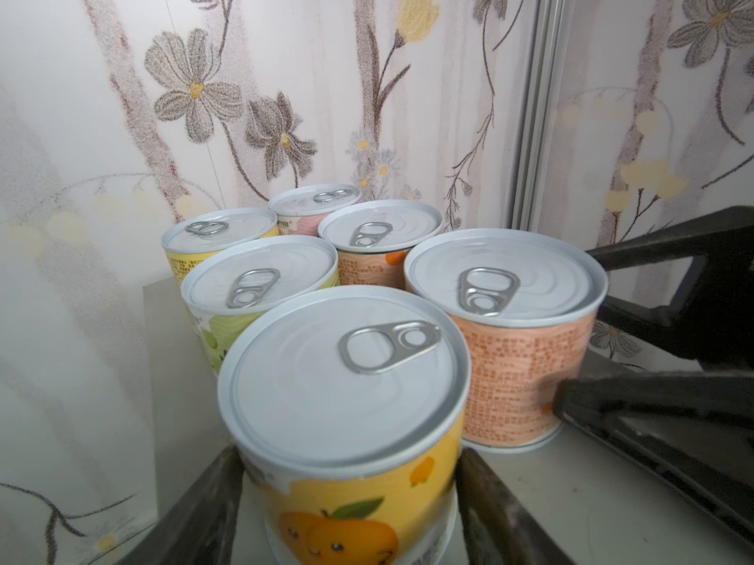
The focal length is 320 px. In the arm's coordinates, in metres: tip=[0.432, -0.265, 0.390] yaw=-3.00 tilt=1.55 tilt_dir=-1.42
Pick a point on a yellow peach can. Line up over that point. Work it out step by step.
Yellow peach can: at (343, 395)
Where the gripper would land: (346, 461)
Error right in the picture ≈ 0.001 m
Error up in the picture ≈ 0.003 m
Picture right, in the arm's axes = (cos(yaw), sin(yaw)) = (cos(-3.00), sin(-3.00)) = (-0.990, -0.141)
Picture up, in the arm's axes = (-sin(yaw), cos(yaw)) = (0.141, -0.990)
Move = error right × picture right + error up × picture up = 0.001 × (-0.990, -0.141) + 0.003 × (0.141, -0.990) = (-0.001, -0.003) m
Target = tip + move = (0.432, -0.265) + (-0.001, -0.003) = (0.431, -0.268) m
Distance to move = √((-0.001)² + (-0.003)²) = 0.003 m
Already lined up (within 0.02 m)? 0.003 < 0.02, so yes
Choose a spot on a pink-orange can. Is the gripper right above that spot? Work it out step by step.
Pink-orange can: at (519, 287)
Where the gripper would land: (346, 461)
Error right in the picture ≈ 0.068 m
Error up in the picture ≈ 0.045 m
Picture right, in the arm's axes = (cos(yaw), sin(yaw)) = (cos(-3.00), sin(-3.00)) = (-0.990, -0.141)
Picture up, in the arm's axes = (-sin(yaw), cos(yaw)) = (0.141, -0.990)
Move = error right × picture right + error up × picture up = 0.068 × (-0.990, -0.141) + 0.045 × (0.141, -0.990) = (-0.061, -0.054) m
Target = tip + move = (0.432, -0.265) + (-0.061, -0.054) = (0.371, -0.319) m
Distance to move = √((-0.061)² + (-0.054)²) = 0.081 m
Lined up (within 0.02 m)? 0.081 ≥ 0.02, so no
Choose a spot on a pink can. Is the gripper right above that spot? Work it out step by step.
Pink can: at (306, 205)
Where the gripper would land: (346, 461)
Error right in the picture ≈ -0.028 m
Error up in the picture ≈ 0.183 m
Picture right, in the arm's axes = (cos(yaw), sin(yaw)) = (cos(-3.00), sin(-3.00)) = (-0.990, -0.141)
Picture up, in the arm's axes = (-sin(yaw), cos(yaw)) = (0.141, -0.990)
Move = error right × picture right + error up × picture up = -0.028 × (-0.990, -0.141) + 0.183 × (0.141, -0.990) = (0.054, -0.177) m
Target = tip + move = (0.432, -0.265) + (0.054, -0.177) = (0.486, -0.442) m
Distance to move = √(0.054² + (-0.177)²) = 0.185 m
Lined up (within 0.02 m)? 0.185 ≥ 0.02, so no
